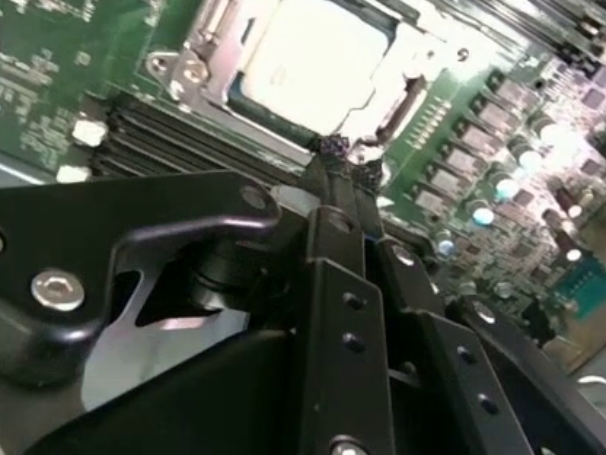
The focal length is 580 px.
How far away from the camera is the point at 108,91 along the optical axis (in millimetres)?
213

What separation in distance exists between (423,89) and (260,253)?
0.124 meters

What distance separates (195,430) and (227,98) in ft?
0.528

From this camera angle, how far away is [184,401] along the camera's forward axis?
6.9cm

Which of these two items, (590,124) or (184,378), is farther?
(590,124)

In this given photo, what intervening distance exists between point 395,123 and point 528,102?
0.165ft

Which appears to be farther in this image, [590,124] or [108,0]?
[590,124]

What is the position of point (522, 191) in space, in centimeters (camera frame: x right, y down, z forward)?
(8.9, -1.5, 23.6)

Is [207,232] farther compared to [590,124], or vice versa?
[590,124]

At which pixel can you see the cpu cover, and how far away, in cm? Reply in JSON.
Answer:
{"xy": [209, 13], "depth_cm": 19.3}

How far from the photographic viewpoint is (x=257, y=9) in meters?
0.191

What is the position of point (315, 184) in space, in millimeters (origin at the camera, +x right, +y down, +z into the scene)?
(3, -11, 150)

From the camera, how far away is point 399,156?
0.749 feet

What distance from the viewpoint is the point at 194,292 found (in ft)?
0.357

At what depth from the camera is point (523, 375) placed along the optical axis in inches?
4.09

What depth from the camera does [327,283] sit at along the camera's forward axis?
0.306 feet

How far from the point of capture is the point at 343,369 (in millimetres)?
76
